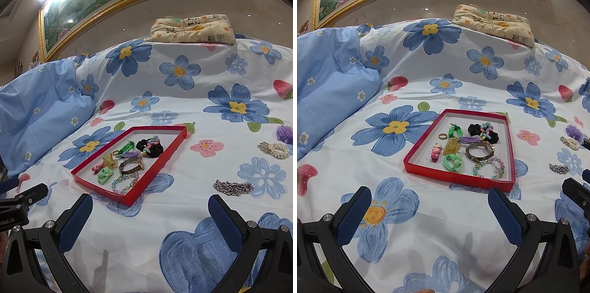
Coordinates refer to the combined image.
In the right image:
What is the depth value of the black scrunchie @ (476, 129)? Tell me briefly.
About 37.3 centimeters.
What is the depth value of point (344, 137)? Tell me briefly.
About 37.2 centimeters.
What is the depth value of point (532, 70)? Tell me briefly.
About 53.4 centimeters.
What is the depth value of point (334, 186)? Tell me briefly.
About 20.2 centimeters.
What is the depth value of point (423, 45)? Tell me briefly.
About 52.6 centimeters.
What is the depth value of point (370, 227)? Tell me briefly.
About 14.0 centimeters.
